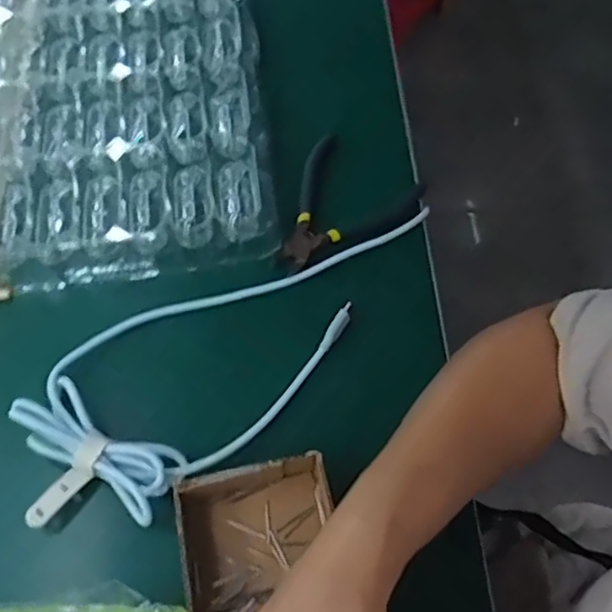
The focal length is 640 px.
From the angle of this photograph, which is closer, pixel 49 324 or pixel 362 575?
pixel 362 575

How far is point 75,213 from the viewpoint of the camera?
17.20 inches

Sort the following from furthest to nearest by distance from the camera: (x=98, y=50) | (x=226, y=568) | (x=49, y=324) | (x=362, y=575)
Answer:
(x=98, y=50) > (x=49, y=324) > (x=226, y=568) > (x=362, y=575)

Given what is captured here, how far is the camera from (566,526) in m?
0.470

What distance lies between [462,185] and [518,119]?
0.221 meters

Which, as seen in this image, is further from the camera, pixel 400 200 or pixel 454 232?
pixel 454 232

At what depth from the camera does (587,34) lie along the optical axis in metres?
1.645

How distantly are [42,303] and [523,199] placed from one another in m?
1.466

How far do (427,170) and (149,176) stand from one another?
52.74 inches

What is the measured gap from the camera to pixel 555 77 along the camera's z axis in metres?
1.587

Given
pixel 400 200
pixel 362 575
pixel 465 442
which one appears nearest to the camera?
pixel 362 575

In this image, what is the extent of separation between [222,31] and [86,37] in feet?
0.368

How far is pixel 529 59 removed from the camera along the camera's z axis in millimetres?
1539

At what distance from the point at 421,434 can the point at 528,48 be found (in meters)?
1.514

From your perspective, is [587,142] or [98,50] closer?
[98,50]

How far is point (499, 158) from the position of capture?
1.630 meters

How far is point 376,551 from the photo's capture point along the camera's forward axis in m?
0.258

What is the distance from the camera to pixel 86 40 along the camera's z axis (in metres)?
0.523

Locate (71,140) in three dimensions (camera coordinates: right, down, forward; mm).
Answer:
(-173, -122, 471)

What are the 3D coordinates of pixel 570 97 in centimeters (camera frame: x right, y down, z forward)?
(67.0, -52.8, 160.1)

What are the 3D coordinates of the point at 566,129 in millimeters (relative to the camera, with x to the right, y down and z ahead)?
(645, -438, 1567)

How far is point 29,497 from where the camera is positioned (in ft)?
1.227

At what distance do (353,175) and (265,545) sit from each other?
0.899 feet
